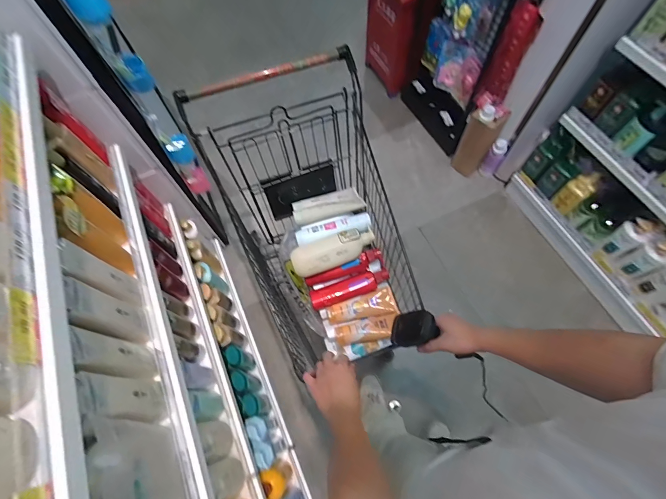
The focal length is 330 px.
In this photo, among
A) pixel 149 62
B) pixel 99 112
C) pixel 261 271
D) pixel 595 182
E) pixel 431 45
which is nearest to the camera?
pixel 99 112

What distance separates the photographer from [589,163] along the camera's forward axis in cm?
129.9

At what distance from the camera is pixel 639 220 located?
120.2cm

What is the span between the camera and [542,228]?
60.31 inches

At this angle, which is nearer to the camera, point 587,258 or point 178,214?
point 178,214

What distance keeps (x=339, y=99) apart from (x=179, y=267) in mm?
694

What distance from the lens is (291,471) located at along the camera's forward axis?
1107 millimetres

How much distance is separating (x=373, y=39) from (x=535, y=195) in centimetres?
132.9

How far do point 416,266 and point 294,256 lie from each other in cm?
86.4

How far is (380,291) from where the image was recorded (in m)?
0.95

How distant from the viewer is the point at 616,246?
1271 mm

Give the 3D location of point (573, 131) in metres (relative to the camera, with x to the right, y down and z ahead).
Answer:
(0.920, -0.452, 1.261)

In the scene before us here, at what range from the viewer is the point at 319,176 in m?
1.02

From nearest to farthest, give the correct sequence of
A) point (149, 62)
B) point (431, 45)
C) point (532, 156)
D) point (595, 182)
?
point (595, 182)
point (532, 156)
point (431, 45)
point (149, 62)

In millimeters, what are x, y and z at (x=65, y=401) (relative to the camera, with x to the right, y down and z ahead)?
(-309, 175, 380)

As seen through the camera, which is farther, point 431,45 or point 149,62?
point 149,62

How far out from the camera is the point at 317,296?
92.2 centimetres

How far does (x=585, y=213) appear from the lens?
4.361 ft

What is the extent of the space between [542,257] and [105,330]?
5.526 ft

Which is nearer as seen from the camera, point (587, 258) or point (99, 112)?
point (99, 112)

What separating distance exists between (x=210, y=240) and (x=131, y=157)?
0.53 m

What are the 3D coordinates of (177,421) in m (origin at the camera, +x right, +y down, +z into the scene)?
(-0.286, 0.316, 0.605)

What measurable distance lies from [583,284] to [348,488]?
4.975 ft
